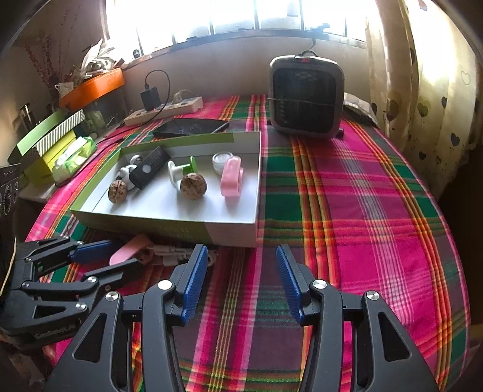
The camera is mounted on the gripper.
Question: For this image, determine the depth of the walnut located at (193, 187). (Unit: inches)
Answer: From the lens, the walnut located at (193, 187) is about 7.3 in away.

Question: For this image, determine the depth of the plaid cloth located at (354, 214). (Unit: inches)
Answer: From the lens, the plaid cloth located at (354, 214) is about 6.6 in away.

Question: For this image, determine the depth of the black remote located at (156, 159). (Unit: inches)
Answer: From the lens, the black remote located at (156, 159) is about 9.4 in away.

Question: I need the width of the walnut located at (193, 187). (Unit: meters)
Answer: Side to side, the width of the walnut located at (193, 187) is about 0.028 m.

